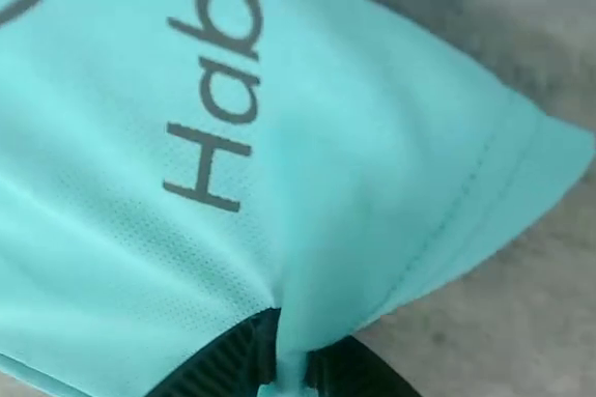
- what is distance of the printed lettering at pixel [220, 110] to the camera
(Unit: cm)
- 11.1 centimeters.
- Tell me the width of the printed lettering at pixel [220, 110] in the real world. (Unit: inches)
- 0.5 inches.
